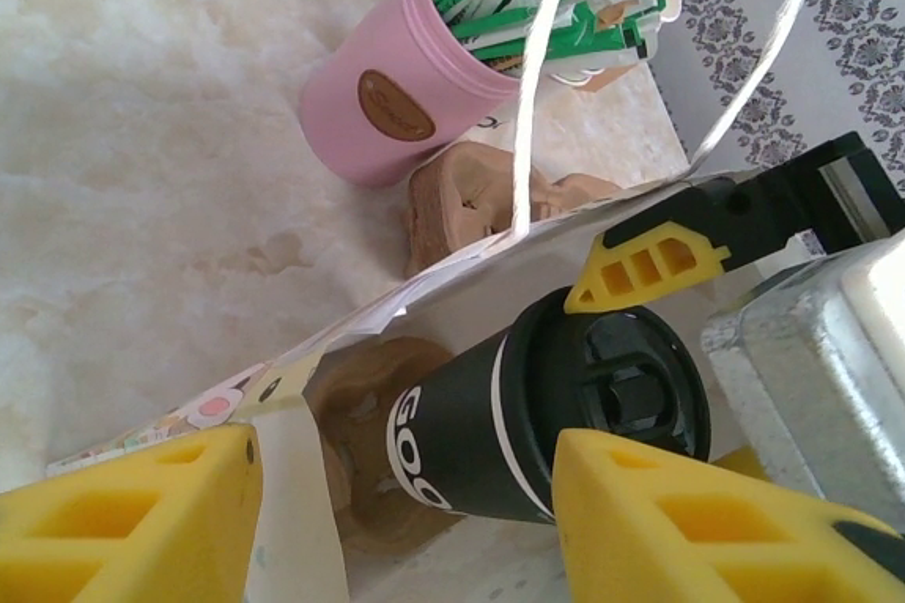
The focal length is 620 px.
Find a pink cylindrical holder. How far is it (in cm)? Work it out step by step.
Position in the image: (402, 90)
Edges: (355, 30), (439, 146)
Size in the image = sqrt((439 - 355)^2 + (146 - 30)^2) = 143 px
Physical size ≈ 9.2 cm
Distance from the camera = focal length * physical size / size in the image = 620 * 9.2 / 143 = 39.9 cm
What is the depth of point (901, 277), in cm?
10.4
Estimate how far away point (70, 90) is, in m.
0.364
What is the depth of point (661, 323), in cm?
22.3
